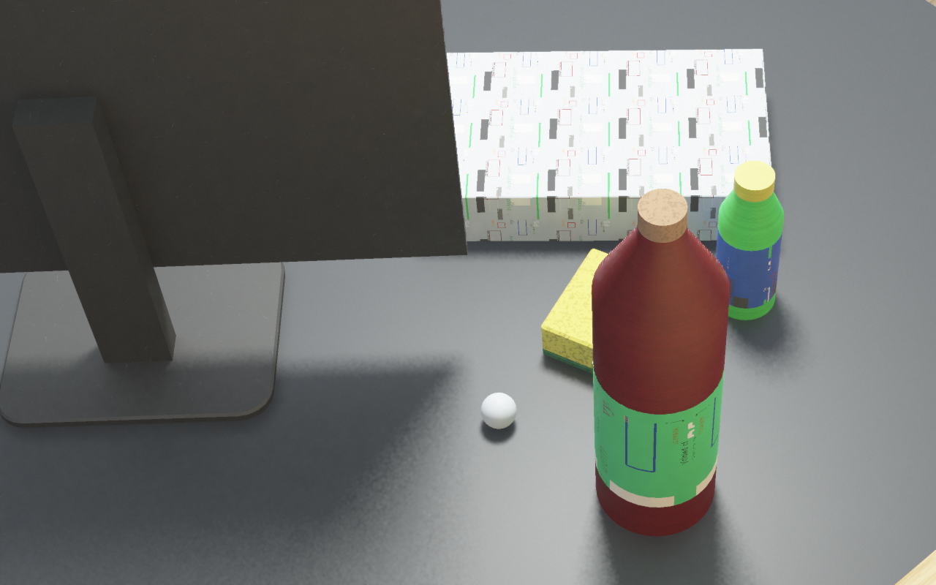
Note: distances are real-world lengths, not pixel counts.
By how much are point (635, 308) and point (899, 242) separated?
42.5 cm

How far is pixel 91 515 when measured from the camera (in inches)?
51.47

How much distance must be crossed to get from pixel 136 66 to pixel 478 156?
356mm

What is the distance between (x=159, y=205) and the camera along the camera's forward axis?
4.188ft

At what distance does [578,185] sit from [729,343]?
0.18 metres

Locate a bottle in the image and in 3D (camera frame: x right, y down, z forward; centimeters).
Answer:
[658,371], at (12.1, 5.0, 110.5)

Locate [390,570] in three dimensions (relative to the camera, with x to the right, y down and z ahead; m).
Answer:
(-0.056, 0.201, 1.260)

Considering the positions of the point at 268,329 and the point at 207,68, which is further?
the point at 268,329

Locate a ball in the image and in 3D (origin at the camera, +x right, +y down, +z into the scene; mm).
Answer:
[499, 410], at (23, 89, 1311)

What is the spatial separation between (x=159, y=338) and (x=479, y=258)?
0.27 m

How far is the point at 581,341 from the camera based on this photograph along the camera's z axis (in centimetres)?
133.3

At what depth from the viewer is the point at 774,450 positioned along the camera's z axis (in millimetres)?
1302

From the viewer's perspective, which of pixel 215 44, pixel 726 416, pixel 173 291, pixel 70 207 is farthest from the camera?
pixel 173 291

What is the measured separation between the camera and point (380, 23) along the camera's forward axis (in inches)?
44.70

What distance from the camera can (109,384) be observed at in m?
1.37

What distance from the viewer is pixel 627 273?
107.5cm

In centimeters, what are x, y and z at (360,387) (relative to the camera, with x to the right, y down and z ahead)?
(-8.4, 7.4, 136.5)

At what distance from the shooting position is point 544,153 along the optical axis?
4.698ft

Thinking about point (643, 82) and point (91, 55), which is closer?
point (91, 55)
